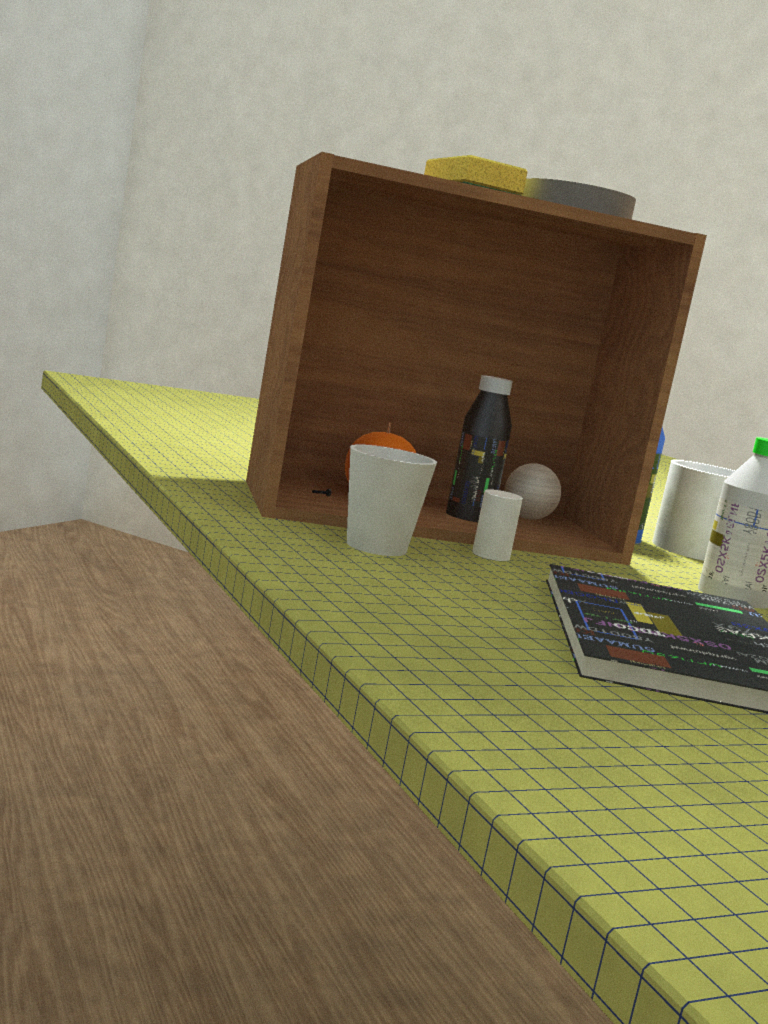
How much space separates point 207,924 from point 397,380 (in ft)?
3.865

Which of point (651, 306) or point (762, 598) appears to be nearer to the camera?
point (762, 598)

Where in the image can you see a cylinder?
(497, 525)

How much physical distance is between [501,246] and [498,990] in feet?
4.274

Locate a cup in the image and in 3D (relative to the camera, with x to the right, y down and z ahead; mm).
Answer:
[385, 497], at (1, -11, 862)

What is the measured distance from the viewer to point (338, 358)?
3.521 ft

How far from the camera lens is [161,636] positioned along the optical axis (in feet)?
10.572

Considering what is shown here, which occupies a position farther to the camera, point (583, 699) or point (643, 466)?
point (643, 466)

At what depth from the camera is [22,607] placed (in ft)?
10.658

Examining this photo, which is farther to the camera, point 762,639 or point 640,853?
point 762,639

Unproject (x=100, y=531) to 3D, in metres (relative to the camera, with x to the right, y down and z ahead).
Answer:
(-1.112, 0.076, 4.272)

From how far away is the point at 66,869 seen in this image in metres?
1.943

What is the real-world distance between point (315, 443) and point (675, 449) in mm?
2511

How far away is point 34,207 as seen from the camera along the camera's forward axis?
12.361 feet

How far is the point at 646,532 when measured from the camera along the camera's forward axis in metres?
1.217

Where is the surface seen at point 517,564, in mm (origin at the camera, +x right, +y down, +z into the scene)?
(115, 45, 936)

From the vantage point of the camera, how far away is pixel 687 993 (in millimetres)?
355

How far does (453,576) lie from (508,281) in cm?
37.6

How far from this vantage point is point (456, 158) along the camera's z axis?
966 mm
